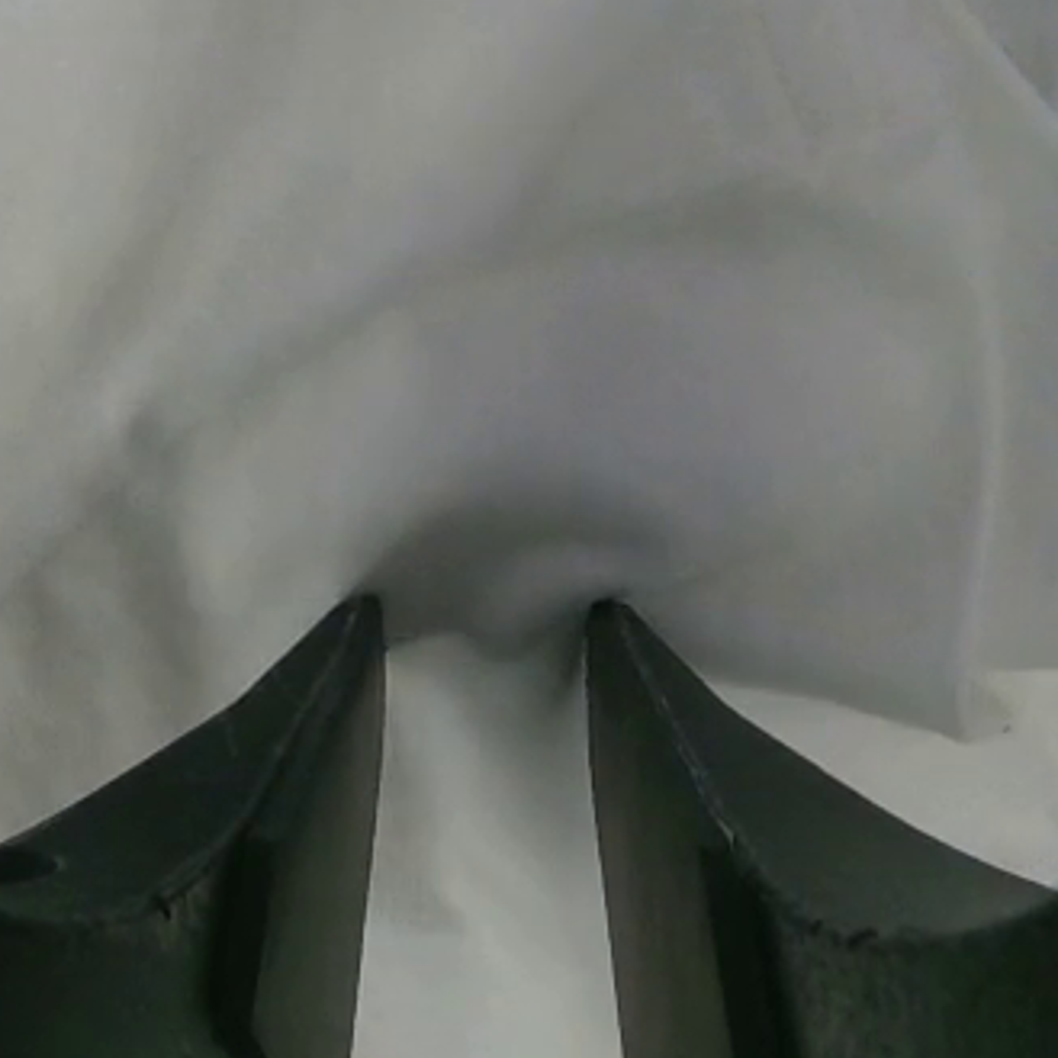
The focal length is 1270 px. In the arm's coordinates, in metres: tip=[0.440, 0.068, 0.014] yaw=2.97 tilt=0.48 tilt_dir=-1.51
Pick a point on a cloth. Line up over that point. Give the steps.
Cloth: pixel (98, 181)
Spot straight below the gripper: (481, 624)
Offset right in the image ≈ -0.039 m
Offset up in the image ≈ 0.052 m
Image right, in the arm's axes = (cos(yaw), sin(yaw)) = (cos(2.97), sin(2.97)) = (-0.985, 0.171)
Image up, in the arm's axes = (-sin(yaw), cos(yaw)) = (-0.171, -0.985)
Move = offset right × image right + offset up × image up = -0.039 × (-0.985, 0.171) + 0.052 × (-0.171, -0.985) = (0.030, -0.058) m
New position = tip + move = (0.440, 0.068) + (0.030, -0.058) = (0.470, 0.010) m
Distance to move = √(0.030² + (-0.058)²) = 0.065 m
Lined up to begin with (within 0.02 m)? 0.065 ≥ 0.02, so no
